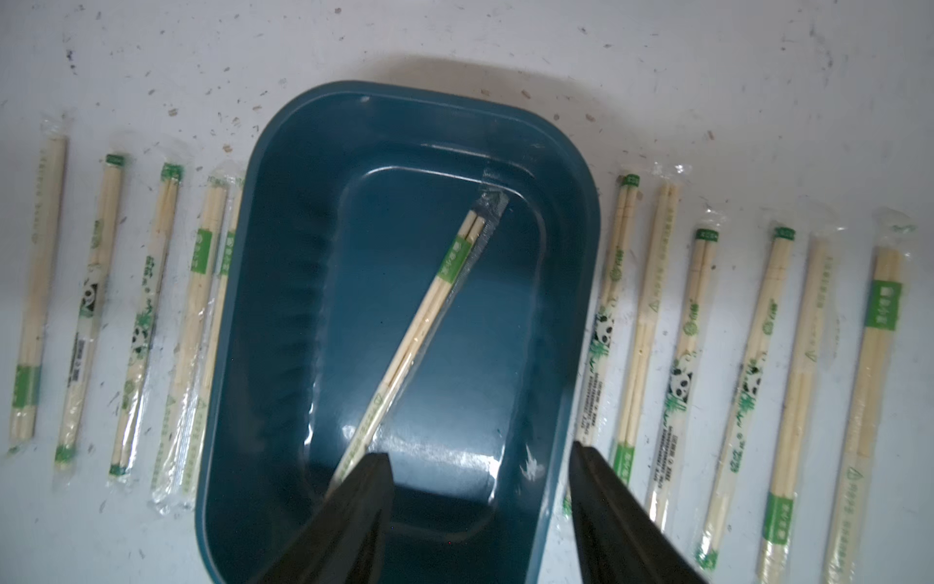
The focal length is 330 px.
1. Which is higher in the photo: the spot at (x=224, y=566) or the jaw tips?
the jaw tips
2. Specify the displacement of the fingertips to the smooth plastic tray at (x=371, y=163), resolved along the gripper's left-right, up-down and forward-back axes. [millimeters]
left: 67, up: 61 and forward: 155
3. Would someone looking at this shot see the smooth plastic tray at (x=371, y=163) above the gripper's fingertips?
yes
